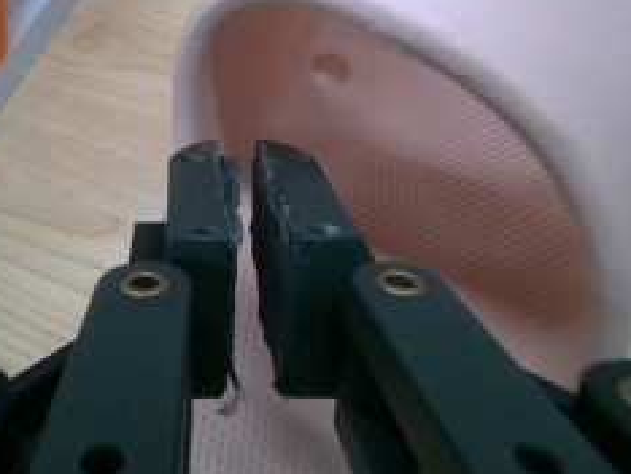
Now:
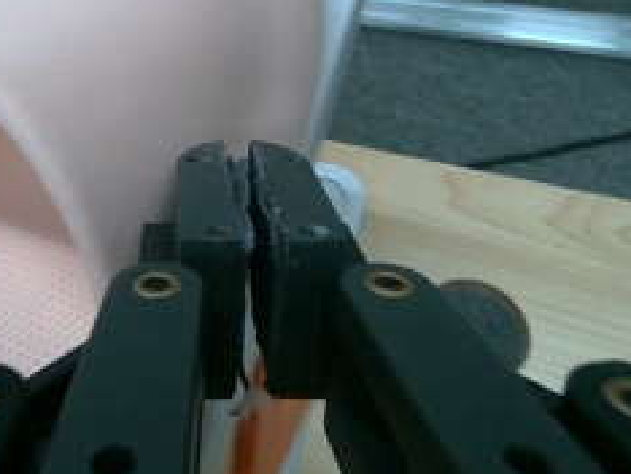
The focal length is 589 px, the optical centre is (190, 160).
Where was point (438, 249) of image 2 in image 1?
out of view
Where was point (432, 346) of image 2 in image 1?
on the gripper
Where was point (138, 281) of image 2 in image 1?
on the gripper
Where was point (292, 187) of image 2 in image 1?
on the gripper
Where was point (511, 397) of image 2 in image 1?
on the gripper
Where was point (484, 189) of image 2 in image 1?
out of view
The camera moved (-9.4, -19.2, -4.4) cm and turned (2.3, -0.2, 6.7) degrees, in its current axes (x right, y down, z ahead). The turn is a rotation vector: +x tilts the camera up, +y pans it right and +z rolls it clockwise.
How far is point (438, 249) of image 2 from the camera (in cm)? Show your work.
Same point in image 1: out of view, so can't triangulate
Estimated depth: about 29.8 cm
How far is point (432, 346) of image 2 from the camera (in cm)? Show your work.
Same point in image 1: it moves with the camera, so can't triangulate
Estimated depth: about 5.9 cm
